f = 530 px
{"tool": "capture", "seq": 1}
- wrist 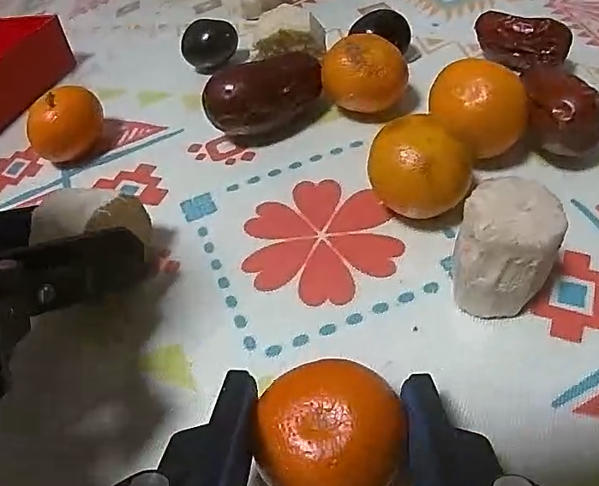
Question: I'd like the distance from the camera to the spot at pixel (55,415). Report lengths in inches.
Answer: 5.6 in

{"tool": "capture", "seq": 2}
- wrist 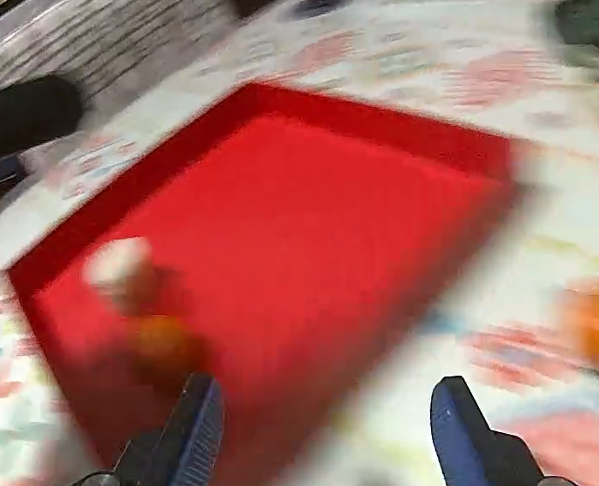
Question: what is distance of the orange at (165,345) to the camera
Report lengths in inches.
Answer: 8.7 in

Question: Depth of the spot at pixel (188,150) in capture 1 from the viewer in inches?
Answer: 8.4 in

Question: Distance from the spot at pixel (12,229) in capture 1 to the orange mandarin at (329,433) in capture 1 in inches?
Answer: 4.9 in

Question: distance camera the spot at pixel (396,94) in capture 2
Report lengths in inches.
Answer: 14.5 in

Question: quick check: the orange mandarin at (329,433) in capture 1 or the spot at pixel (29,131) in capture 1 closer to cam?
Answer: the orange mandarin at (329,433) in capture 1

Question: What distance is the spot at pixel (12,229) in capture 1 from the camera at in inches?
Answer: 6.2 in

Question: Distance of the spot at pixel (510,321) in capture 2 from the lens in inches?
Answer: 8.1 in

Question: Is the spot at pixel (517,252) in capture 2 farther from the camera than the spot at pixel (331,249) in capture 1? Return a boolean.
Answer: true

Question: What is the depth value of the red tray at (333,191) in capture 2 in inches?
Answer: 11.9 in

